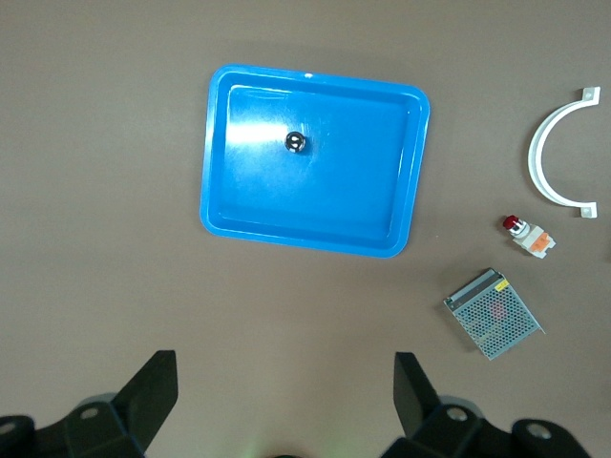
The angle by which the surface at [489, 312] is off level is 3 deg.
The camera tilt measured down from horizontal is 80 deg.
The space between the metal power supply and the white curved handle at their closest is 13.6 cm.
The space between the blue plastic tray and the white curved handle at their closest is 16.6 cm.
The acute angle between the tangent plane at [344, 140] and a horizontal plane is 0 deg.
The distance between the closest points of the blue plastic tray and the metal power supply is 12.1 cm.
